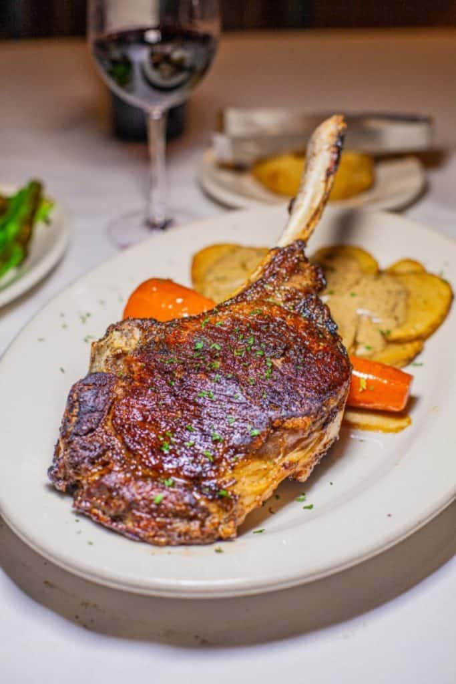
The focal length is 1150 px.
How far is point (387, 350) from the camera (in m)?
0.619
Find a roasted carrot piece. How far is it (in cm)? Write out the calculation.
Location: (165, 301)
Edges: (126, 302), (213, 302)
Apparent span = 213 - 126 = 87 px
Physical span ≈ 4.7 cm
Distance from the camera = focal length · physical span / apparent span = 1150 · 4.7 / 87 = 62.1 cm
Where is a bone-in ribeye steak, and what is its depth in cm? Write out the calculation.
Location: (209, 397)
Edges: (104, 524), (340, 120)
Apparent span = √((340 - 104)² + (524 - 120)²) = 468 px
Physical span ≈ 21.3 cm
Distance from the camera = focal length · physical span / apparent span = 1150 · 21.3 / 468 = 52.3 cm
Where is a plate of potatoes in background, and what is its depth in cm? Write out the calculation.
Location: (288, 173)
Edges: (200, 181), (424, 181)
Apparent span = 424 - 200 = 224 px
Physical span ≈ 15.6 cm
Distance from the camera = focal length · physical span / apparent span = 1150 · 15.6 / 224 = 80.1 cm
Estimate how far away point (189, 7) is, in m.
0.732
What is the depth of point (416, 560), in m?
0.528
